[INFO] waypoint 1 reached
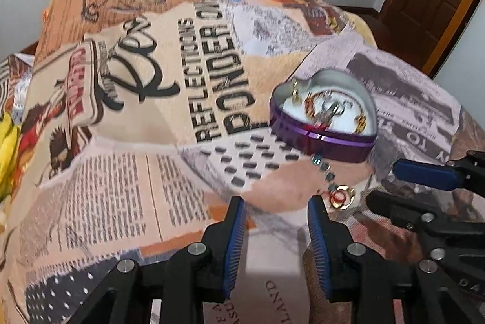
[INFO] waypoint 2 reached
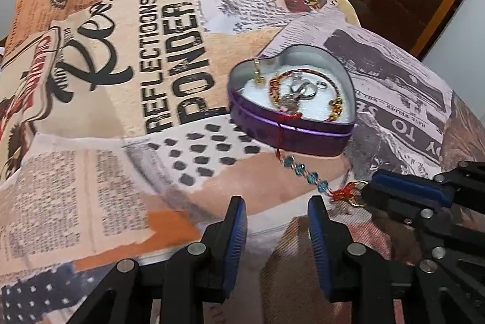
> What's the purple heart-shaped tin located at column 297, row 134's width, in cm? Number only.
9.3
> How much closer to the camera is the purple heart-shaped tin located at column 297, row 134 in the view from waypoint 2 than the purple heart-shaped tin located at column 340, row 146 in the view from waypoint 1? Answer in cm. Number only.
3.2
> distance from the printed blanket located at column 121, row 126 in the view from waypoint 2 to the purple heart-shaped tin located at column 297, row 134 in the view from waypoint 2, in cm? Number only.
13.9
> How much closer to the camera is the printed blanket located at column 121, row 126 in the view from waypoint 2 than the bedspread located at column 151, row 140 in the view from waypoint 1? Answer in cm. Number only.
2.6
